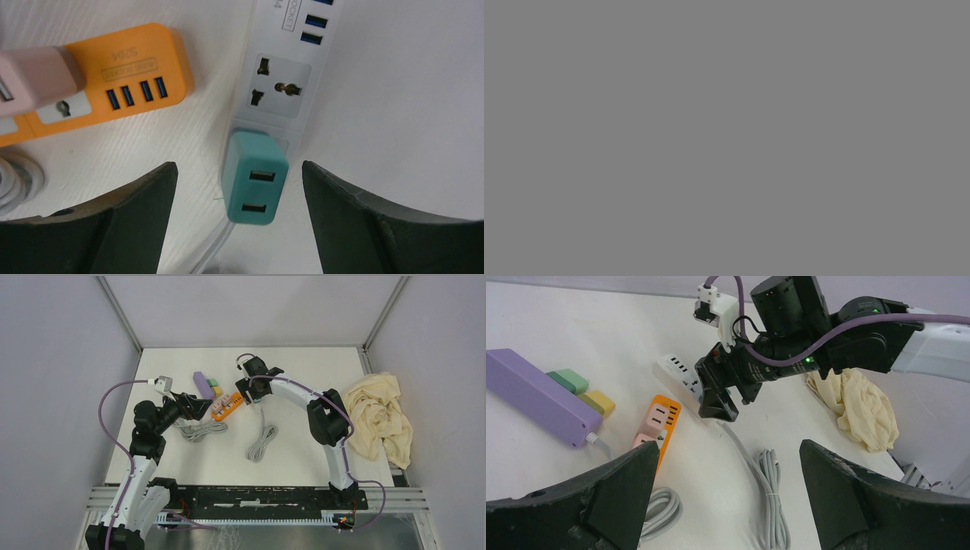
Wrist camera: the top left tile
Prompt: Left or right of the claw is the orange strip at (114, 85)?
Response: Left, that's it.

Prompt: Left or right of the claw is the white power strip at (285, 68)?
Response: Right, that's it.

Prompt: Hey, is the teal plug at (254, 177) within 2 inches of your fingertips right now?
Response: yep

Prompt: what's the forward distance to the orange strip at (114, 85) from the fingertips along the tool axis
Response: Approx. 36 millimetres.

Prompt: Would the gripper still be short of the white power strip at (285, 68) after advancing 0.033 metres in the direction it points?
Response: yep

